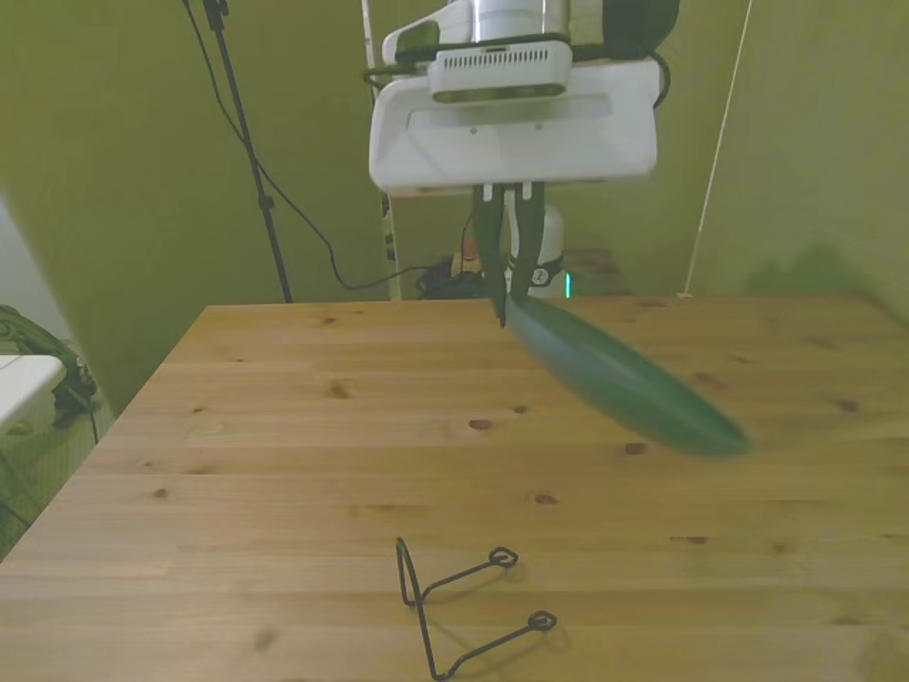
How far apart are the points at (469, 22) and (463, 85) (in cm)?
4.0
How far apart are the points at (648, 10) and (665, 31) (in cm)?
3.8
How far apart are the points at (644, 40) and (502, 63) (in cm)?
15.4
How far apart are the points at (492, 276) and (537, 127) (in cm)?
10.7
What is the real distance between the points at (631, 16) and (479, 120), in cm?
16.1
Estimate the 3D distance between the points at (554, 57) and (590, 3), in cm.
9.4
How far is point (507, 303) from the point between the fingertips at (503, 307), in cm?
1.2
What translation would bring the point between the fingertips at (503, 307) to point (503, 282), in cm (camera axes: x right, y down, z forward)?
-0.1, -1.8, -1.2
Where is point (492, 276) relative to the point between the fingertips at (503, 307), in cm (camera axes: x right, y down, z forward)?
-0.9, -2.2, -1.1
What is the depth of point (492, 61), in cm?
37.5
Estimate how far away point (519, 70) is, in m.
0.372
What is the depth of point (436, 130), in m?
0.397
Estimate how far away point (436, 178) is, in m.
0.429
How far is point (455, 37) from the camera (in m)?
0.372
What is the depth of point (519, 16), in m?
0.357
